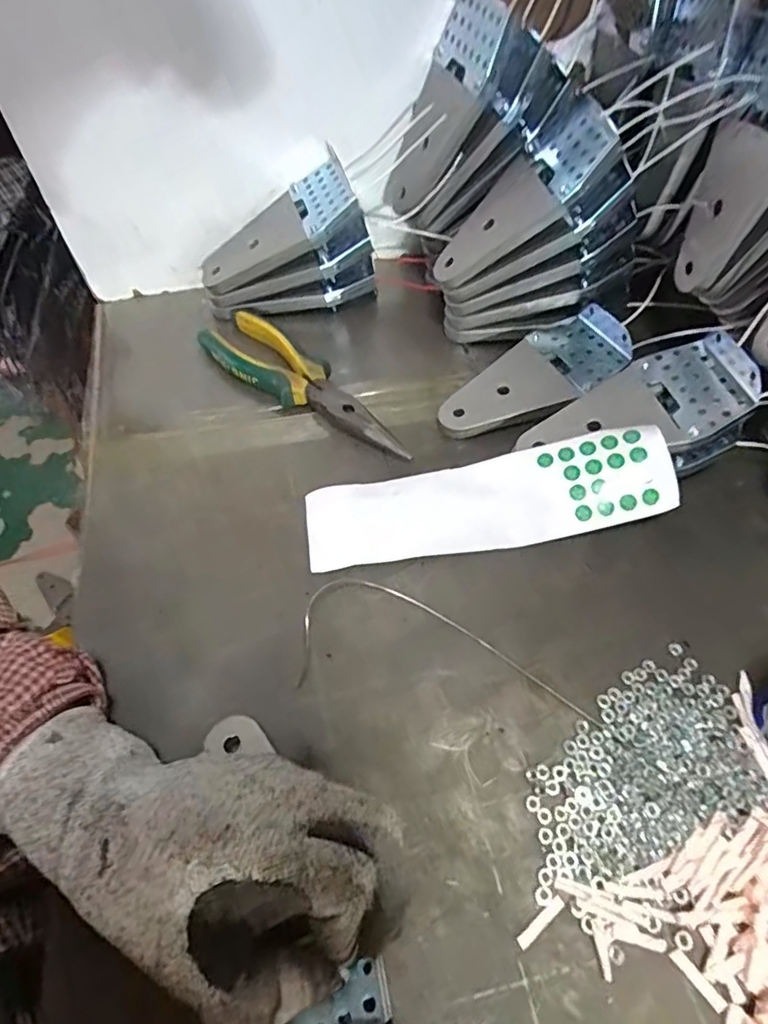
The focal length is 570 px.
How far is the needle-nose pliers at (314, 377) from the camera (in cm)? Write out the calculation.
Opposite edges: (234, 325), (411, 458)
Physical size across the view ~ 16.3 cm
Size in pixels = sqrt((411 - 234)**2 + (458 - 325)**2) = 221 px
Distance from the camera = focal length * physical size / size in pixels = 570 * 16.3 / 221 = 42.0 cm
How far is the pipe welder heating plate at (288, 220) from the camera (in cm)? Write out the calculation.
Opposite edges: (210, 294), (344, 171)
Physical size across the view ~ 14.1 cm
Size in pixels = sqrt((344 - 210)**2 + (294 - 171)**2) = 182 px
Distance from the camera = focal length * physical size / size in pixels = 570 * 14.1 / 182 = 44.2 cm
